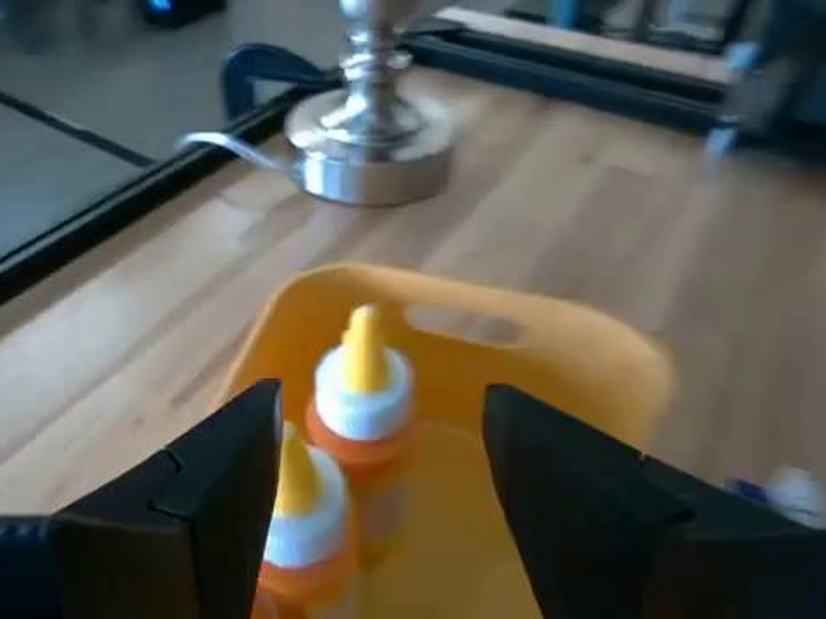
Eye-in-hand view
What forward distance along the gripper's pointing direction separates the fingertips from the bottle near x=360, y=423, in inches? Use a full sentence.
Measured along the approach axis, the fingertips are short of the bottle near x=360, y=423 by 1.6 inches.
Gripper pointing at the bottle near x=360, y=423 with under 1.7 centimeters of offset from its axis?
no
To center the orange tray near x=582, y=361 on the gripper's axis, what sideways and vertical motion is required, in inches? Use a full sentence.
The sideways and vertical offset from the gripper's axis to the orange tray near x=582, y=361 is 3.3 inches right and 1.4 inches down.
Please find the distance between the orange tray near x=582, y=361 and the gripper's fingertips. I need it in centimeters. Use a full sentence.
From the end effector fingertips to the orange tray near x=582, y=361 it is 13.5 centimeters.
